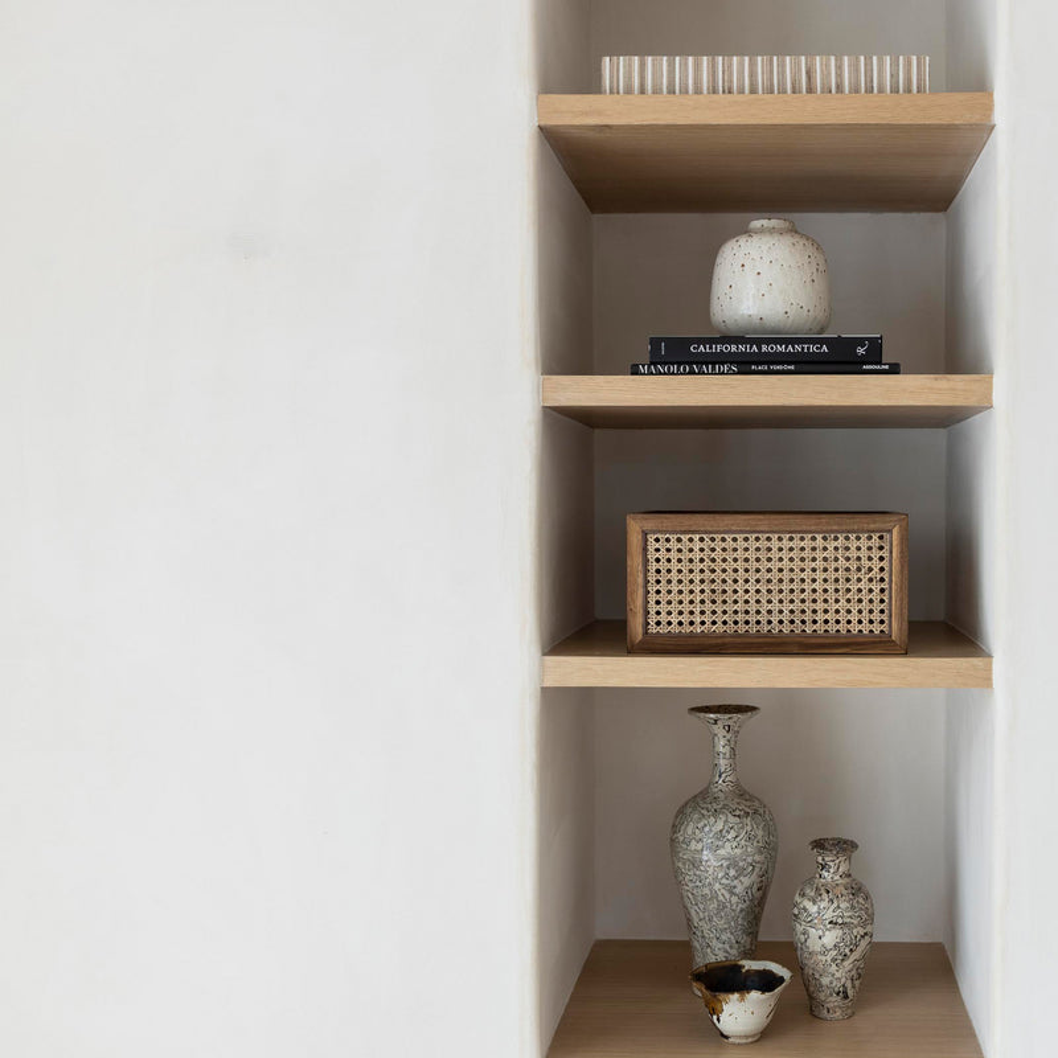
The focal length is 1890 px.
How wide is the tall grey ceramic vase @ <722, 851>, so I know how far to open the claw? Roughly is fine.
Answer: 15cm wide.
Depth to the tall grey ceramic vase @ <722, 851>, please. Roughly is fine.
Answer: Roughly 258cm.
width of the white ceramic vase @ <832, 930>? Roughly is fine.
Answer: My estimate is 11cm.
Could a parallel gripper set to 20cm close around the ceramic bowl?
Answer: yes
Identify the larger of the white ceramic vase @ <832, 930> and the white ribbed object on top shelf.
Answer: The white ribbed object on top shelf wins.
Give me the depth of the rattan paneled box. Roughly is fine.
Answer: Somewhere near 242cm.
